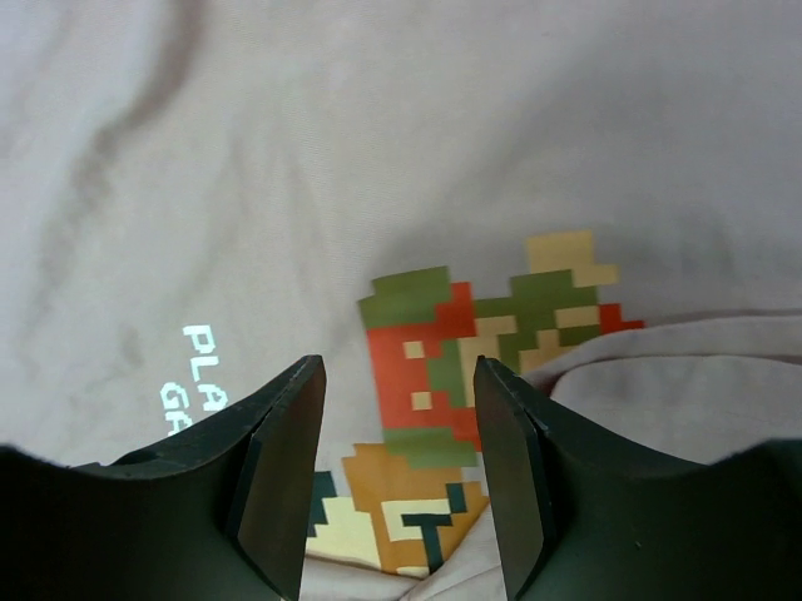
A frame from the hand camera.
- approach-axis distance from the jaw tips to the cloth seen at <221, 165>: 8 cm
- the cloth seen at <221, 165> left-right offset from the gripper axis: Left by 7 cm
